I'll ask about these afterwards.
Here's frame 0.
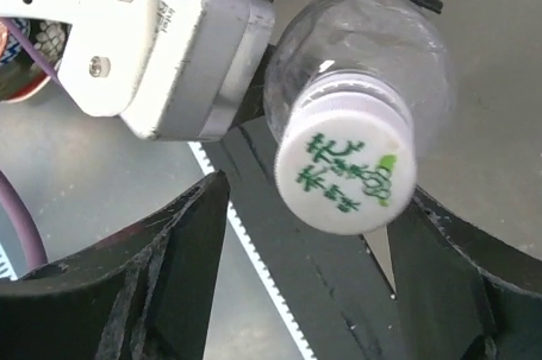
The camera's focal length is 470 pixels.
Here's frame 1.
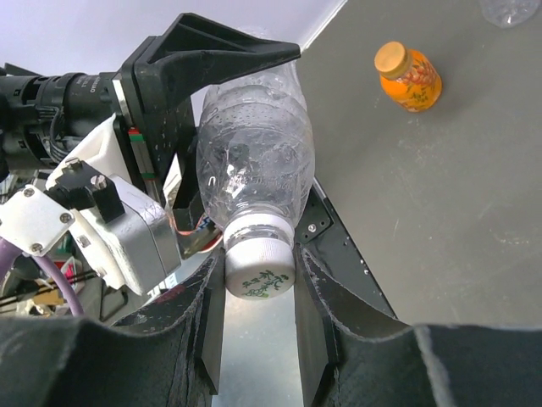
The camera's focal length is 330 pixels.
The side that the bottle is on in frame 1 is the right.
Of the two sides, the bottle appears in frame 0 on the right.
